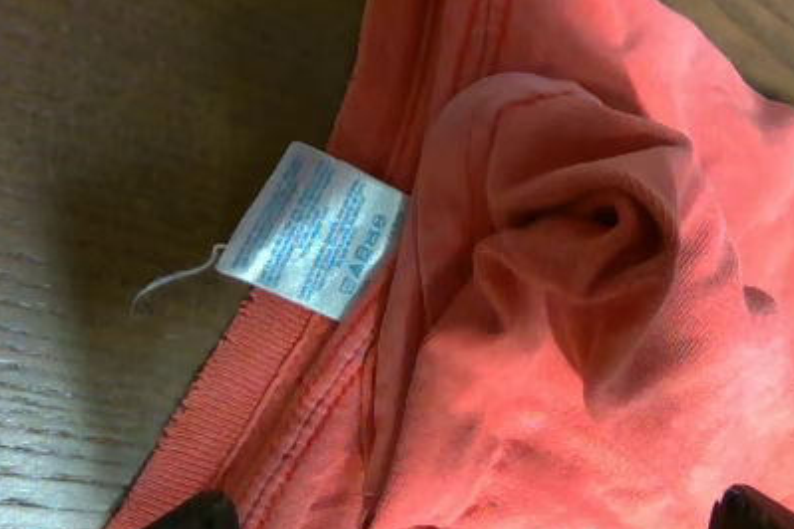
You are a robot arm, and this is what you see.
- OK, so which way does the fabric at (673, 319) need to be slid to line up with the gripper, left or right in this view?
A) left B) right
- A
- In the picture, would the fabric at (673, 319) be moved right or left to get to the white label?
A) left B) right
- A
- which way vertically in the image should the gripper go to move toward the white label, down or up?
A) up B) down
- A
